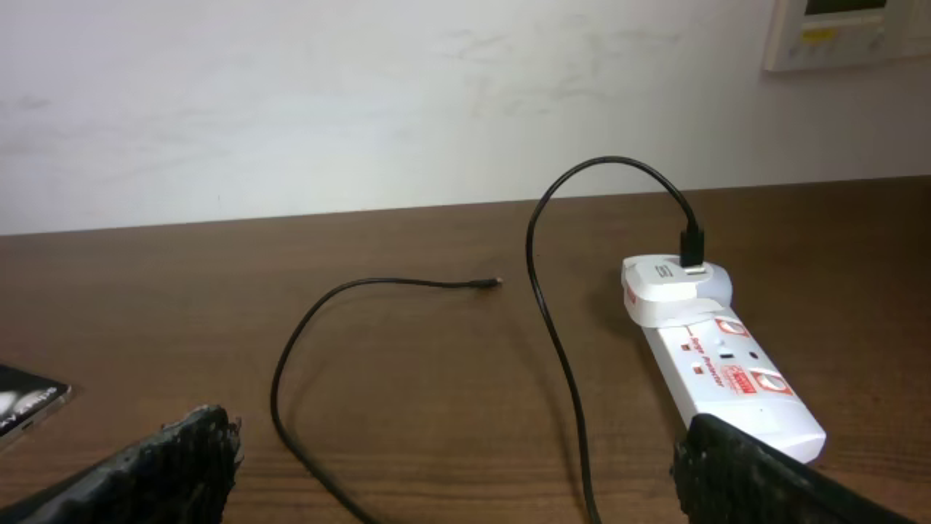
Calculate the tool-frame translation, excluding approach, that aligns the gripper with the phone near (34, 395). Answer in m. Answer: Left 0.330 m, down 0.172 m
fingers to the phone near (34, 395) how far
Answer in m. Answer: Around 0.428 m
